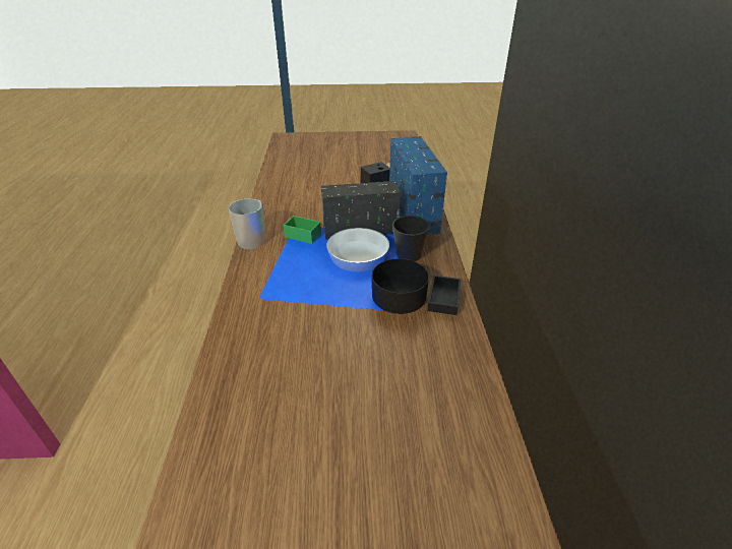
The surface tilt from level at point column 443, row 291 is 0 deg.
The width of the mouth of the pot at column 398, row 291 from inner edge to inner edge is 11 centimetres.
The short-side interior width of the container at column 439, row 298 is 5 centimetres.
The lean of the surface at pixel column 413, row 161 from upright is 90 deg.
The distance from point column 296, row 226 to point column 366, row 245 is 19 centimetres.
